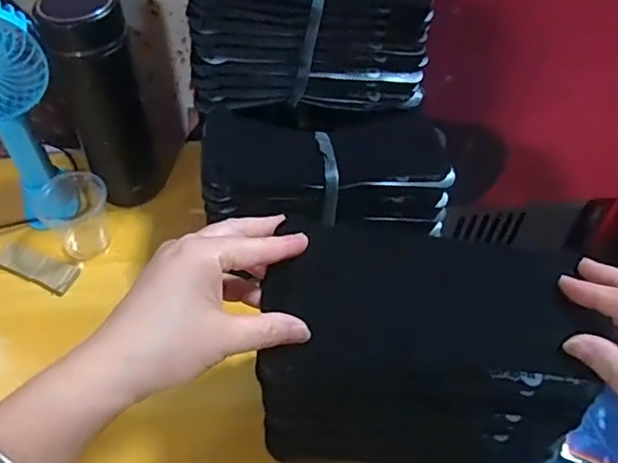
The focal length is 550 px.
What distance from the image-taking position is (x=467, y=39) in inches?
35.06

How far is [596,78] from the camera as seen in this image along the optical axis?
79.8 cm

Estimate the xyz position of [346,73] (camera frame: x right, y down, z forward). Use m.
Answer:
(0.033, -0.145, 0.502)

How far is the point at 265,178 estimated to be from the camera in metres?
0.467

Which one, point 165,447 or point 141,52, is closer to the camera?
point 165,447

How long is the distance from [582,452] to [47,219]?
539mm

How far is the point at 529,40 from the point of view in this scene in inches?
33.60

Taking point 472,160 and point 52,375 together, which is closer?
point 52,375

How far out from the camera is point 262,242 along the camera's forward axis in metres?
0.310

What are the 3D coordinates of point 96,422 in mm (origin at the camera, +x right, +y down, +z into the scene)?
(-99, 88, 251)

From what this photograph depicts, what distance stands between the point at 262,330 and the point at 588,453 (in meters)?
0.386

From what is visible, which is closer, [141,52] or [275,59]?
[275,59]

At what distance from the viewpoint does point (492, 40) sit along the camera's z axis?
0.875 metres

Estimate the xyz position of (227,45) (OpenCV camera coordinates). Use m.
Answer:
(-0.071, -0.161, 0.461)

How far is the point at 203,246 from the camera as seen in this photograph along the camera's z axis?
0.281 m

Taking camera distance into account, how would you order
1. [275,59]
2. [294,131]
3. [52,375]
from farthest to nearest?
[294,131], [275,59], [52,375]

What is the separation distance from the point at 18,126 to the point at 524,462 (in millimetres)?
505

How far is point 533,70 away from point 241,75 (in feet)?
1.787

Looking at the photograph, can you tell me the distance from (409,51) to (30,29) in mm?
333

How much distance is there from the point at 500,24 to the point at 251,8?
1.890 feet

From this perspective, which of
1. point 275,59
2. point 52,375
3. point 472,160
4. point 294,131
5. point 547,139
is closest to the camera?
point 52,375

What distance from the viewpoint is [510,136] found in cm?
85.5

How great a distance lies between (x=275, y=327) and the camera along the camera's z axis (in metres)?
0.298
